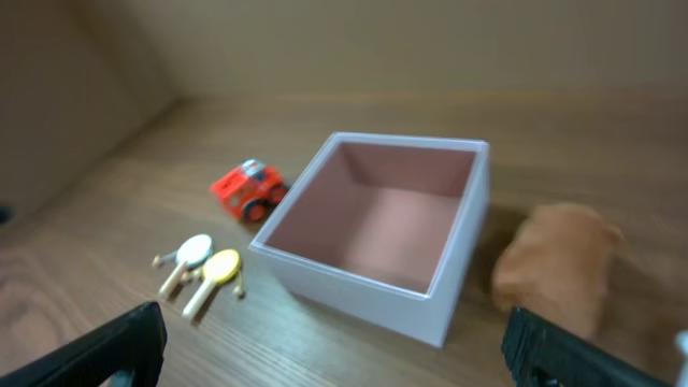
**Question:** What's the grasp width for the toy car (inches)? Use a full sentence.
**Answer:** Edge to edge, the toy car spans 3.7 inches.

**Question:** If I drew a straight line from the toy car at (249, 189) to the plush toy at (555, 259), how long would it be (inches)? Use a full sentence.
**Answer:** The vector from the toy car at (249, 189) to the plush toy at (555, 259) has a length of 14.9 inches.

